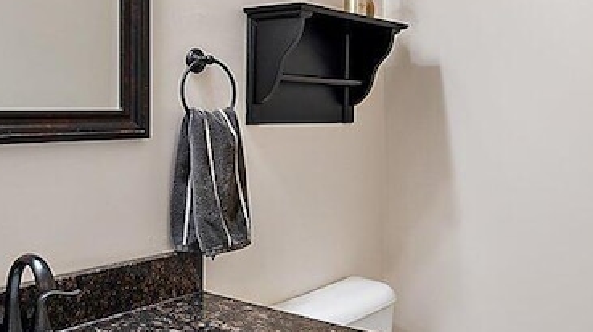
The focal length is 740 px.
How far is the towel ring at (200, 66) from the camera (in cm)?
175.4
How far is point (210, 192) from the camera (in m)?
1.69
